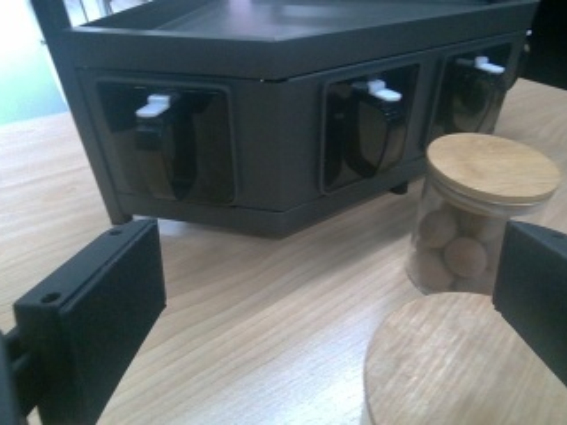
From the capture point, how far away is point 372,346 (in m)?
0.078

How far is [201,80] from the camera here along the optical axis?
15.6 centimetres

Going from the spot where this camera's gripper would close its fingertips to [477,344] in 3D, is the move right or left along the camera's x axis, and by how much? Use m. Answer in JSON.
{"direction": "right", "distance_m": 0.027}

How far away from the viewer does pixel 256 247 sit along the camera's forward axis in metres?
0.201

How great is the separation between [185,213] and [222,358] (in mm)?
82

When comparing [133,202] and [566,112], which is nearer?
[133,202]

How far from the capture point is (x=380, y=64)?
17.3cm

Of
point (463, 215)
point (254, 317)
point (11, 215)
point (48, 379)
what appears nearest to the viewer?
point (48, 379)

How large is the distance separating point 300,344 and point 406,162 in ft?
0.414

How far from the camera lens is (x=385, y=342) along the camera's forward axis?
78 millimetres

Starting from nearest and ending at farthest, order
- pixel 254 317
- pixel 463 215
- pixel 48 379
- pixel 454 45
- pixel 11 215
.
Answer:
pixel 48 379, pixel 463 215, pixel 254 317, pixel 454 45, pixel 11 215

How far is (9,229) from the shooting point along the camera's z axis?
23.0cm

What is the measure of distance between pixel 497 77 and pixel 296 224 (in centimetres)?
13.1

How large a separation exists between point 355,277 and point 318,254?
0.078ft

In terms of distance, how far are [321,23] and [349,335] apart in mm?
250

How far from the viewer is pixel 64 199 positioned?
25.4 cm

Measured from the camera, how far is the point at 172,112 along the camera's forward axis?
0.515ft

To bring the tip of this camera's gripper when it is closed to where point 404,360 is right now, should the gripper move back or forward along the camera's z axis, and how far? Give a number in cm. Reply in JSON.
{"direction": "back", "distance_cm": 3.8}

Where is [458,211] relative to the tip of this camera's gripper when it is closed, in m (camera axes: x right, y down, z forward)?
(0.051, -0.008, 0.026)

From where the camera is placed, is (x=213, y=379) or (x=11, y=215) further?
(x=11, y=215)

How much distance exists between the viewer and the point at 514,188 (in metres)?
0.130

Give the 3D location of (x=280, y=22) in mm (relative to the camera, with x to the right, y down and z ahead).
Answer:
(-2, -156, 315)

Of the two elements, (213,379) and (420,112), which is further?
(420,112)

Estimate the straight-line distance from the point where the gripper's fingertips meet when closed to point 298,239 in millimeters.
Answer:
94

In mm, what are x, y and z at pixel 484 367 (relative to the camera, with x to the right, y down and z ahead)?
(39, 30, 73)

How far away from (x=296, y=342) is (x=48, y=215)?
0.179 meters

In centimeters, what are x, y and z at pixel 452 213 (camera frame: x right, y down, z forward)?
(6.3, 0.0, 14.2)
